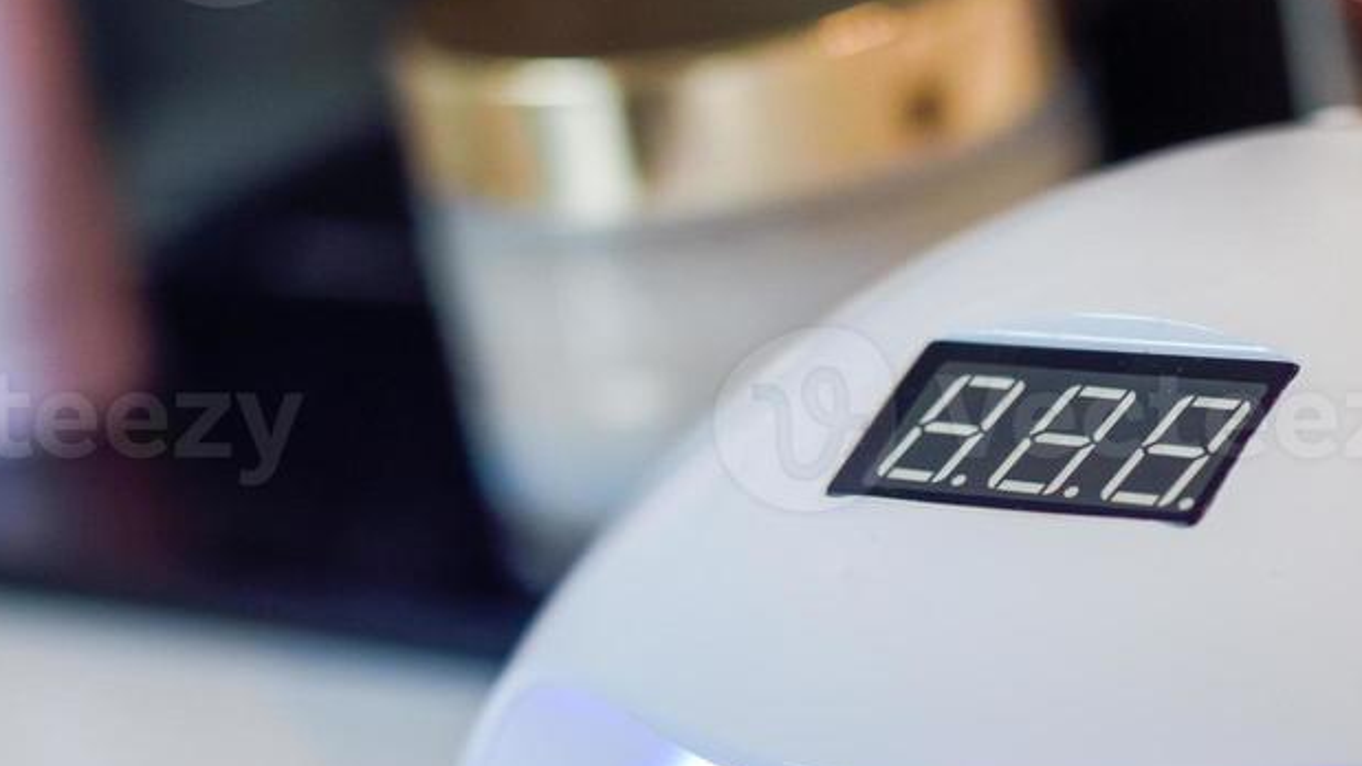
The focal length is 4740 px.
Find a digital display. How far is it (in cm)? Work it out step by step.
Pixel: (1063, 430)
Opposite edges: (857, 445), (1268, 414)
Span in the image = sqrt((1268 - 857)^2 + (445 - 414)^2) = 412 px
True span ≈ 4.4 cm
Distance = focal length * true span / span in the image = 4740 * 4.4 / 412 = 50.6 cm
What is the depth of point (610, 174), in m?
0.68
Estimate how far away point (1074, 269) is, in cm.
52.8
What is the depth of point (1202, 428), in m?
0.50
